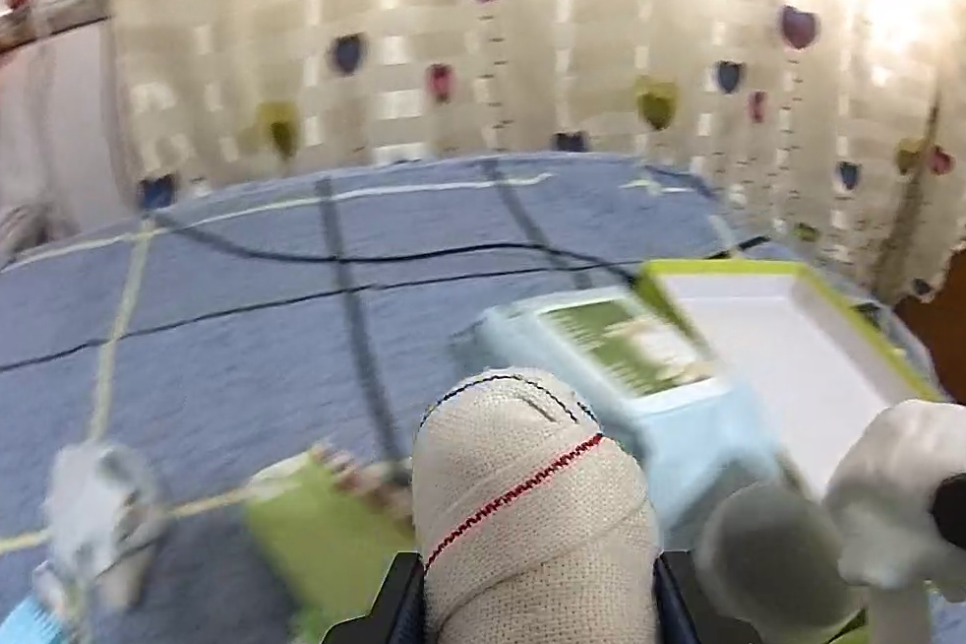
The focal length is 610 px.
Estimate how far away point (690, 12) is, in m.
0.597
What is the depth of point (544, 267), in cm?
45.3
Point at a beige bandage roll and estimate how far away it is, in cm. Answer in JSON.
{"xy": [540, 540], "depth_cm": 10.2}
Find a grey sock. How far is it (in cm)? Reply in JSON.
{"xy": [93, 522], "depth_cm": 19.7}
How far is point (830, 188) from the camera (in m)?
0.814
